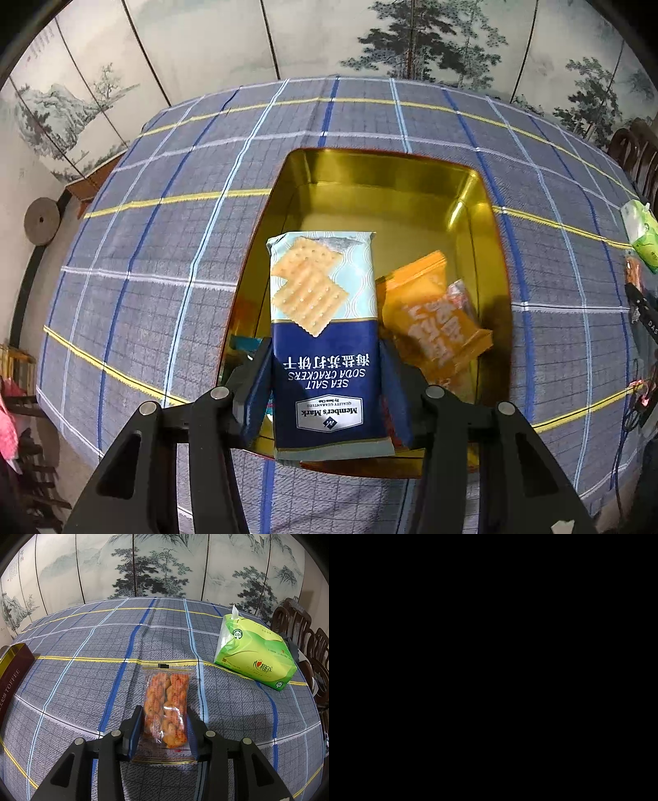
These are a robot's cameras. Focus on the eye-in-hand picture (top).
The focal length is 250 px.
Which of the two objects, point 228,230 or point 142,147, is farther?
point 142,147

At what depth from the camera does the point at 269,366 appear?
0.323 ft

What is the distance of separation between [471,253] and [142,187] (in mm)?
436

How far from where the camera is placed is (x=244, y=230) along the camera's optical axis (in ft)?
0.76

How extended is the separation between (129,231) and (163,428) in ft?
1.01

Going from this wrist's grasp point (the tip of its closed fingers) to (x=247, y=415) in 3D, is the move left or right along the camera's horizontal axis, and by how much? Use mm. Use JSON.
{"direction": "left", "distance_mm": 25}

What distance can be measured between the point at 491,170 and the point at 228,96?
0.49 m

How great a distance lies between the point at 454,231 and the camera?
0.21 m

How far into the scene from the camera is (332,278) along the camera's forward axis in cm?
11.5

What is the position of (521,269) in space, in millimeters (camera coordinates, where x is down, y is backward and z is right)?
(-9, -191, 186)

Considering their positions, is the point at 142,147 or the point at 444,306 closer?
the point at 444,306

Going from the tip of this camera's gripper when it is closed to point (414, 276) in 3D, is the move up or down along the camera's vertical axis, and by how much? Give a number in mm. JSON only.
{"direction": "up", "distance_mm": 36}

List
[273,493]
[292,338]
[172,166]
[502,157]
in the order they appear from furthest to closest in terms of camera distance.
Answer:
1. [172,166]
2. [502,157]
3. [273,493]
4. [292,338]

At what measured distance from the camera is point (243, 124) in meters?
0.32

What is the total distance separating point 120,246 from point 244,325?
241mm

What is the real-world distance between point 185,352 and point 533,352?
0.30 m

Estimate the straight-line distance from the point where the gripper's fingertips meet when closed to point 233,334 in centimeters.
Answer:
6.1

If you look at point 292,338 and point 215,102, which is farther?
point 215,102

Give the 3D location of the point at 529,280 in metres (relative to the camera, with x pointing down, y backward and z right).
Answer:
(0.002, -0.185, 0.191)

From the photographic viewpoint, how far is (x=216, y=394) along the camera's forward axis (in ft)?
0.24

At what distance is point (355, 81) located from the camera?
36.5 centimetres

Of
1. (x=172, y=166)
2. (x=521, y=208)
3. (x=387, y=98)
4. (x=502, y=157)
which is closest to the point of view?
(x=521, y=208)

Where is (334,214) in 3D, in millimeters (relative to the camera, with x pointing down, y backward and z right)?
(-60, -230, 6)

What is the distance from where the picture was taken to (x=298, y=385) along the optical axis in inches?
3.95

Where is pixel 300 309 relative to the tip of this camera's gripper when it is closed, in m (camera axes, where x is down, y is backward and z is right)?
(-0.022, 0.020, -0.012)

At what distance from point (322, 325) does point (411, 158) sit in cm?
16.9

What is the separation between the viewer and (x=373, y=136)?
279 millimetres
